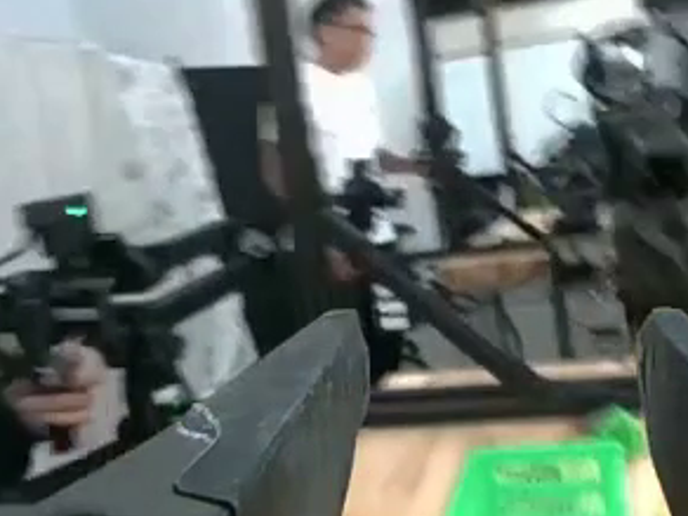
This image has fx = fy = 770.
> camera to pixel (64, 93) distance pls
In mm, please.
Pixel (64, 93) sits about 3315 mm away.
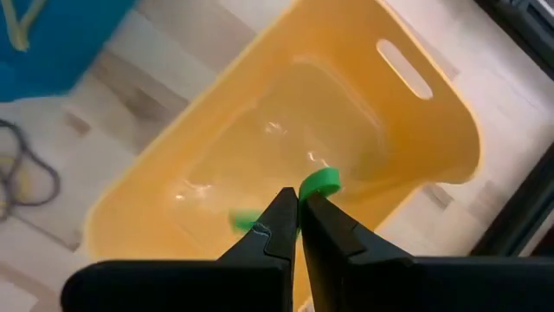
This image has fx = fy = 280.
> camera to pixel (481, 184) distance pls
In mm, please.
Pixel (481, 184) sits about 254 mm away.
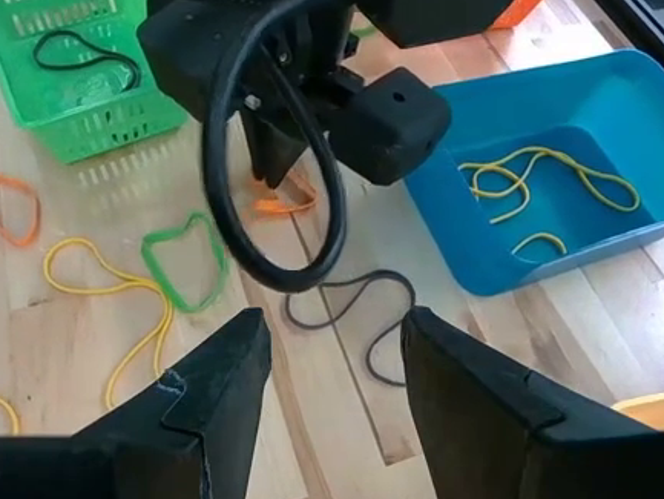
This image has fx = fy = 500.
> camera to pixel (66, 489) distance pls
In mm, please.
Pixel (66, 489) sits about 33 mm away.
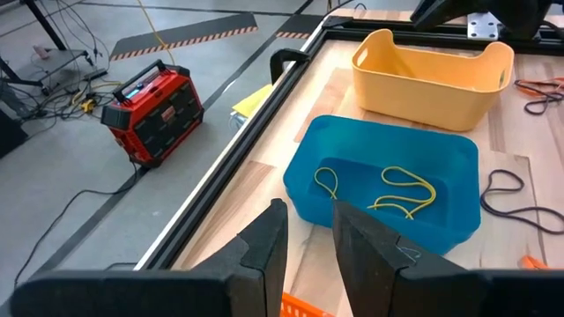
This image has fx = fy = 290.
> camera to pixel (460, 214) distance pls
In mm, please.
Pixel (460, 214) sits about 289 mm away.
